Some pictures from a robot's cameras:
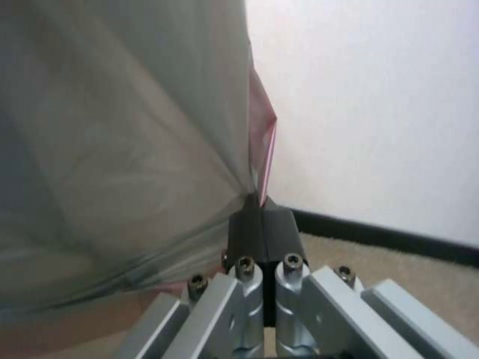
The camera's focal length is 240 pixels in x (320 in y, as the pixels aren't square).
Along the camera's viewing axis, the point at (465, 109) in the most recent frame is 549 mm out.
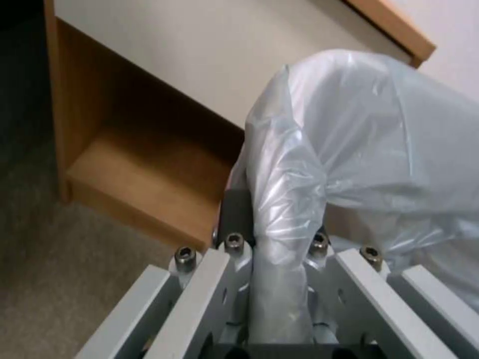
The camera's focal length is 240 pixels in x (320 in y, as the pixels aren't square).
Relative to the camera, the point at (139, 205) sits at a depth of 448 mm.
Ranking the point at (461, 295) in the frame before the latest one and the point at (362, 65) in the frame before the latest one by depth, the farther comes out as the point at (461, 295) in the frame before the latest one.
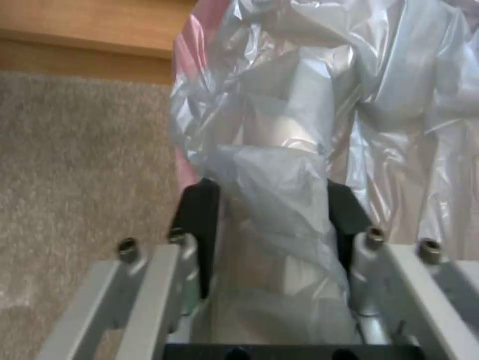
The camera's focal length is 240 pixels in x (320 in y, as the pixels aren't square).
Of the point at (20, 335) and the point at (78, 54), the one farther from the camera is the point at (78, 54).
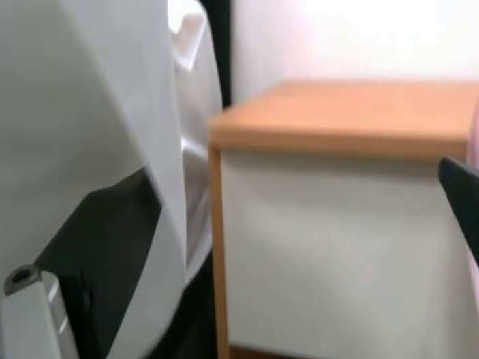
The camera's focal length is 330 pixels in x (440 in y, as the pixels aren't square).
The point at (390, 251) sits 253 mm from the camera.
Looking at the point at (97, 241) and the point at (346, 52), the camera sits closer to the point at (97, 241).
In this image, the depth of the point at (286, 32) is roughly 565 mm.
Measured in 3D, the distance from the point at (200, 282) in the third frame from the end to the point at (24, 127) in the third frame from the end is 580 mm.
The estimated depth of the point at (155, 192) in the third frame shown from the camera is 340 mm.
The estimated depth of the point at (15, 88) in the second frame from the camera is 434 mm.
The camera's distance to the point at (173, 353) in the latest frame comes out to 457 mm.
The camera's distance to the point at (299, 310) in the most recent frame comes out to 294 mm.
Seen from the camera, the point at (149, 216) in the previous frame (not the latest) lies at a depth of 329 mm.
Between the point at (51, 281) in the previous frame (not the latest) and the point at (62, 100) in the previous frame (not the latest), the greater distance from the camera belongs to the point at (62, 100) in the previous frame (not the latest).
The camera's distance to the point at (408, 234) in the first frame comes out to 687 mm.
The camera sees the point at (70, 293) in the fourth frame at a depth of 80 mm.
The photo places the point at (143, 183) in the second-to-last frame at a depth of 339 mm.
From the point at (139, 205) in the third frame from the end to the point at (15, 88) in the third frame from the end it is 272 mm.
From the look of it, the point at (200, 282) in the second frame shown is 78 mm from the camera.
